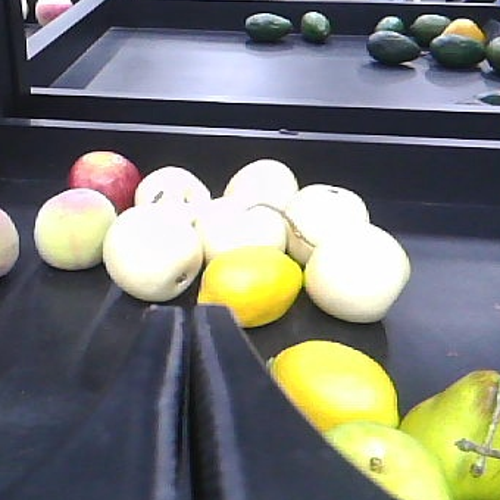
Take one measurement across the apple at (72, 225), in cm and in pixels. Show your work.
Actual size ≈ 7.8 cm
Edges: (58, 268), (85, 189)
Apparent size = √((85 - 58)² + (268 - 189)²) = 83 px
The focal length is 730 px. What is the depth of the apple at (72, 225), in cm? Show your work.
Depth = focal length × actual size / apparent size = 730 × 7.8 / 83 = 68.6 cm
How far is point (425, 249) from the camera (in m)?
0.72
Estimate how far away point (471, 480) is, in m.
0.40
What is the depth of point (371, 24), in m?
1.53
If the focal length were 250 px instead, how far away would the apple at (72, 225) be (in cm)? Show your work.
Depth = focal length × actual size / apparent size = 250 × 7.8 / 83 = 23.5 cm
